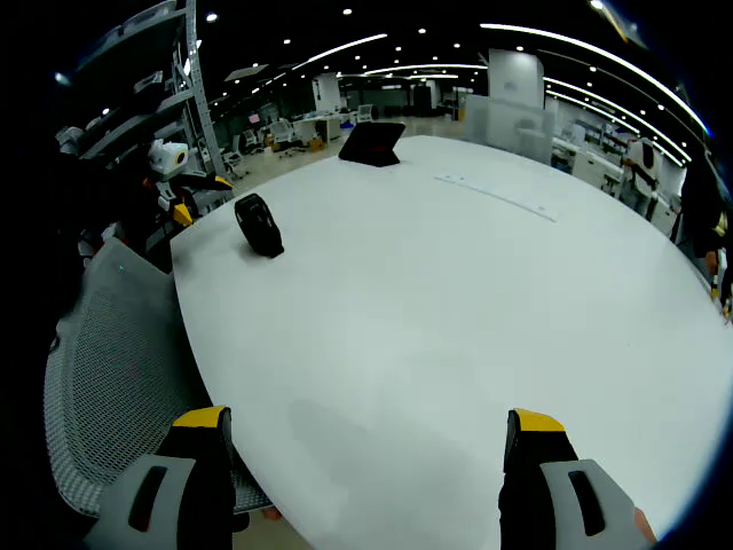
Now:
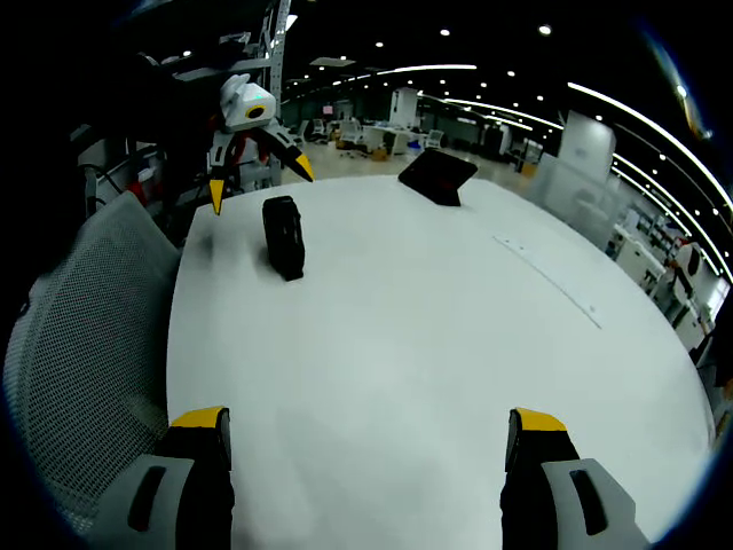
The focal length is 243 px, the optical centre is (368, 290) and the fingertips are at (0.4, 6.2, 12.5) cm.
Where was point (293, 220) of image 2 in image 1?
[264, 209]
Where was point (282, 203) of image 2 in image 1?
[250, 200]
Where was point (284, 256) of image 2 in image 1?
[264, 238]
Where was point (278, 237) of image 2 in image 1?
[255, 226]
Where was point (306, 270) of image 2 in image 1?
[285, 245]
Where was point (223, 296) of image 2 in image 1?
[221, 291]
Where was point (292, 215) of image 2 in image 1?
[262, 206]
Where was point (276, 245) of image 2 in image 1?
[254, 235]
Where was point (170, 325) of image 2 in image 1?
[187, 332]
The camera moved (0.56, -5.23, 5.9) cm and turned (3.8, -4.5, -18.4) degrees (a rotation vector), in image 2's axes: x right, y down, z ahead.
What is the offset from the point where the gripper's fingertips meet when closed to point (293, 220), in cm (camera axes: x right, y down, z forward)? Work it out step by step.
In image 1: (264, 209)
Lens distortion: too large to triangulate
Depth by eye ≈ 28.5 cm
Right of the camera ≈ -9.4 cm
Down from the camera ≈ -8.8 cm
From the fingertips = (right, down, depth) - fingertips = (-9.4, -8.8, 28.5) - (0.4, 6.2, 12.5) = (-9.8, -15.0, 16.0) cm
Between the fingers? no
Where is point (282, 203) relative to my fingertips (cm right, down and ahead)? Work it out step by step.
In image 1: (250, 200)
Lens distortion: too large to triangulate
Depth by eye ≈ 28.8 cm
Right of the camera ≈ -11.3 cm
Down from the camera ≈ -11.4 cm
From the fingertips = (right, down, depth) - fingertips = (-11.3, -11.4, 28.8) - (0.4, 6.2, 12.5) = (-11.7, -17.6, 16.3) cm
Between the fingers? no
